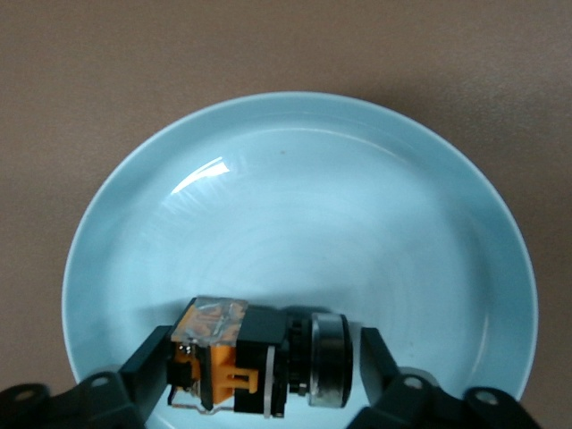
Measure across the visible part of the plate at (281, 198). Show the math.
Real size: about 16.4 cm
Edges: (77, 232), (525, 250)
Apparent size = sqrt((525 - 77)^2 + (250 - 232)^2) = 448 px
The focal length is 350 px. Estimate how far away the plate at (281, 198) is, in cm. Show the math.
Depth = focal length * real size / apparent size = 350 * 16.4 / 448 = 12.8 cm
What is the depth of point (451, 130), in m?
0.137
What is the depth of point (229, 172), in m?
0.135
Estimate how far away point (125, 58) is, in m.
0.135
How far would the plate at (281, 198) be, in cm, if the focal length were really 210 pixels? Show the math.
Depth = focal length * real size / apparent size = 210 * 16.4 / 448 = 7.7 cm
